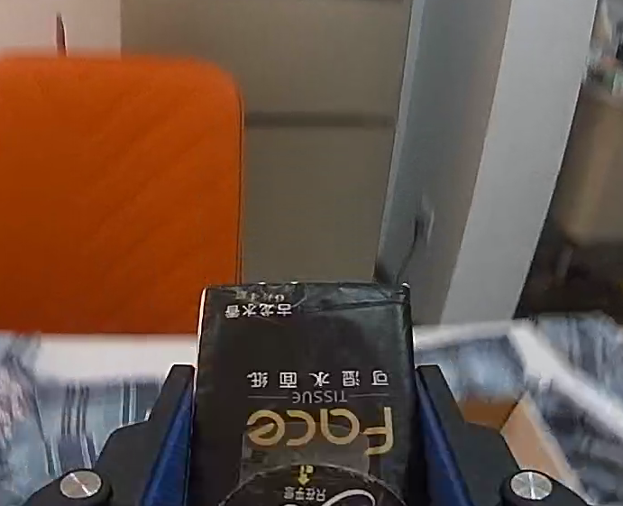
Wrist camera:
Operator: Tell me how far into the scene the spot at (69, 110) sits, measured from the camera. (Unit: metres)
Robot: 0.535 metres.
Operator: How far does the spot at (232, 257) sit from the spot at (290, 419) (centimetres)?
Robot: 45.5 centimetres.
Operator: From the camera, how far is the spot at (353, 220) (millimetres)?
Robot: 1145 millimetres.
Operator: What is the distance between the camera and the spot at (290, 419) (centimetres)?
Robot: 10.2 centimetres.
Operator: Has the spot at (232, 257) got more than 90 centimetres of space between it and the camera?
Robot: No.
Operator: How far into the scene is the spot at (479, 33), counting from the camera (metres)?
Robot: 1.189 metres.
